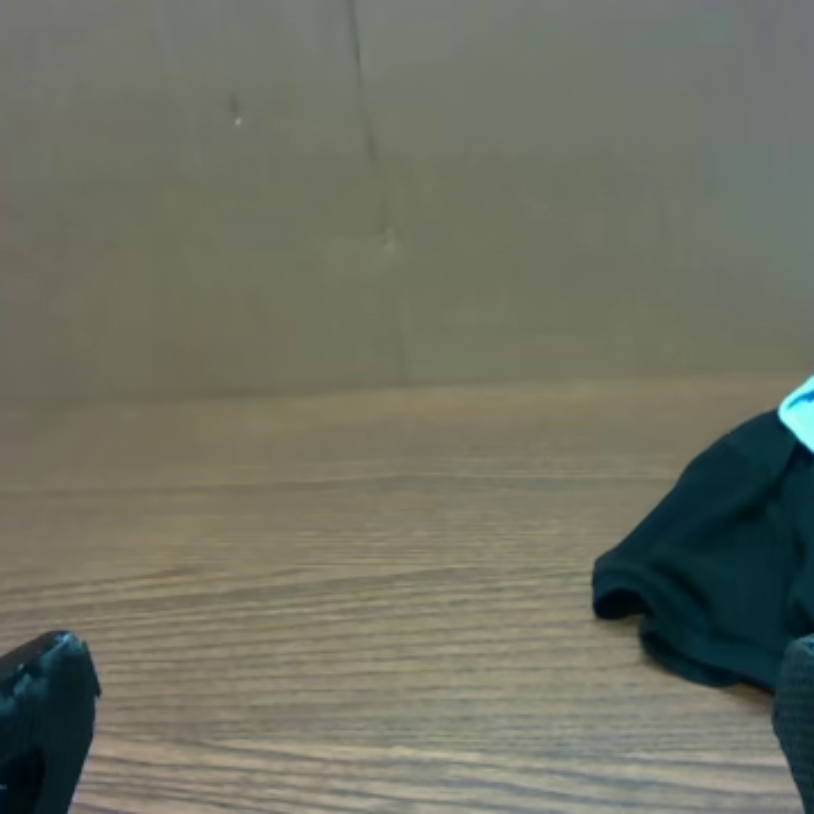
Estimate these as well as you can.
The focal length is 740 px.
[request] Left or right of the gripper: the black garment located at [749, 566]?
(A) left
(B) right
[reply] (B) right
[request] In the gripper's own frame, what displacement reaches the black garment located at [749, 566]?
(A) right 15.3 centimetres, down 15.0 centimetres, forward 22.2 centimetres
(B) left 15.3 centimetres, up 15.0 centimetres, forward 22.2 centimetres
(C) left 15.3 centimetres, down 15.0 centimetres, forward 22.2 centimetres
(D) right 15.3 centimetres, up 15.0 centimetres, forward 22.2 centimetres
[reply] (A) right 15.3 centimetres, down 15.0 centimetres, forward 22.2 centimetres
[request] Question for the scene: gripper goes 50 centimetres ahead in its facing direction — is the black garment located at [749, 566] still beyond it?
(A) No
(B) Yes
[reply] (A) No
